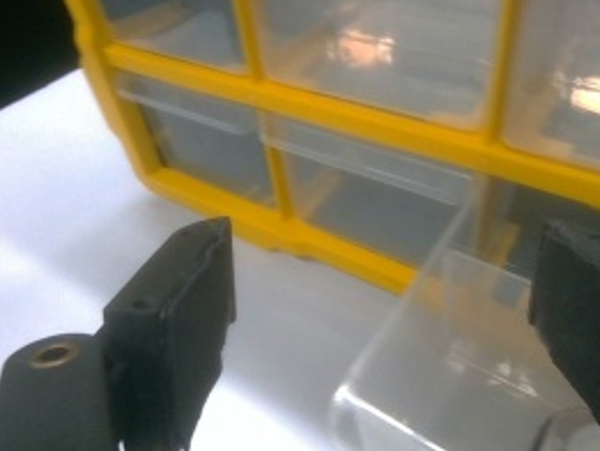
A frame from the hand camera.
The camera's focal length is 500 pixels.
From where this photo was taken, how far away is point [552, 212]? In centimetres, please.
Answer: 19.3cm
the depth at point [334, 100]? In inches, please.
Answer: 9.1in
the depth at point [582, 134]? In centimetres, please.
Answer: 16.8cm
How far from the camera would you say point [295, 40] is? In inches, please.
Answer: 8.9in
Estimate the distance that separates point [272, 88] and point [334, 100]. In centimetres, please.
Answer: 3.5cm
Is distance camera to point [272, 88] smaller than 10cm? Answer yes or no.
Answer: No
